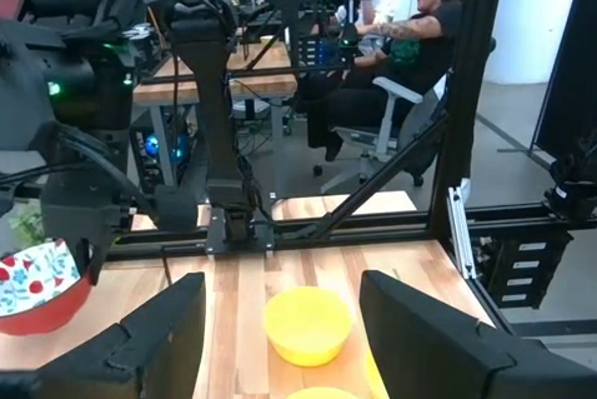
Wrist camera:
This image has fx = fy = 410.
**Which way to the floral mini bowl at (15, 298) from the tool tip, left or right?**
From what I can see, left.

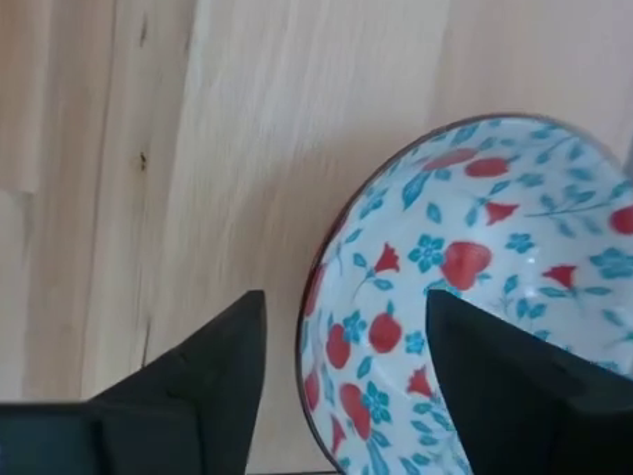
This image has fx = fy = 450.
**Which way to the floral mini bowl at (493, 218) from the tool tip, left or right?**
From what I can see, right.

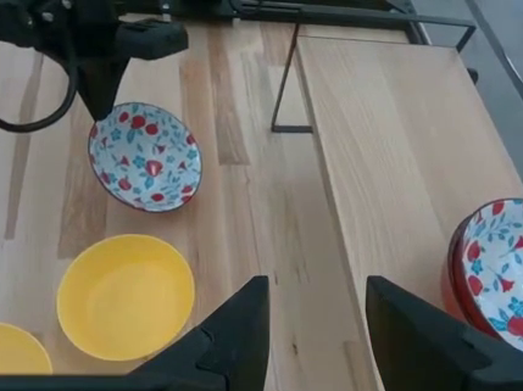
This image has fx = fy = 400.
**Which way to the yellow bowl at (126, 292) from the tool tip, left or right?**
From what I can see, left.

